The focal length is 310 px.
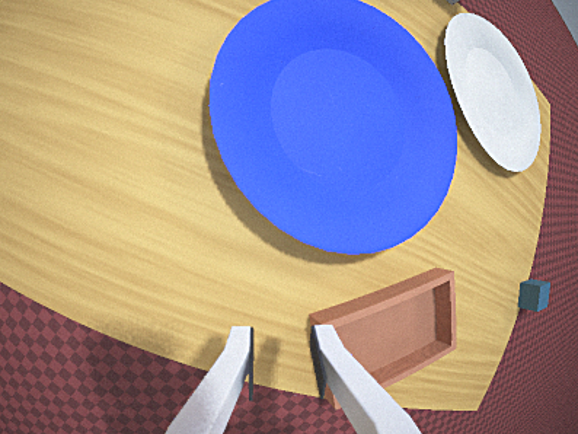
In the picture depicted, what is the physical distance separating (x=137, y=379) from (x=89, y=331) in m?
0.044

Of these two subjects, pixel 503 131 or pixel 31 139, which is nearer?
pixel 31 139

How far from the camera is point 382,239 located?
0.642 ft

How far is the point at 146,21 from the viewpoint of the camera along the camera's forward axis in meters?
0.168

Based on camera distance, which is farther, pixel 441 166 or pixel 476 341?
pixel 476 341

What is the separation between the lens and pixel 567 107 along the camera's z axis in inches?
13.49

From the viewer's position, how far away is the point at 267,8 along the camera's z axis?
171mm

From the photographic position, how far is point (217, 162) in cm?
18.4

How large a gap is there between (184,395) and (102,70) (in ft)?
0.725

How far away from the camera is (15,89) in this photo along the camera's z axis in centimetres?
14.0

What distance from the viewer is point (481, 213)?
0.840ft

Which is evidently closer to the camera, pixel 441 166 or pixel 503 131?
pixel 441 166

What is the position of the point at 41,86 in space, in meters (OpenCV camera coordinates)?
(-0.160, -0.088, 0.147)

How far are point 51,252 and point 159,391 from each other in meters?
0.114

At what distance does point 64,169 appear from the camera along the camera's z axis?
15.5 centimetres

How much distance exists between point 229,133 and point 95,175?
8.6cm

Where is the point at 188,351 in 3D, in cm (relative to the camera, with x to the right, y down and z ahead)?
(-6.3, 8.5, 17.8)
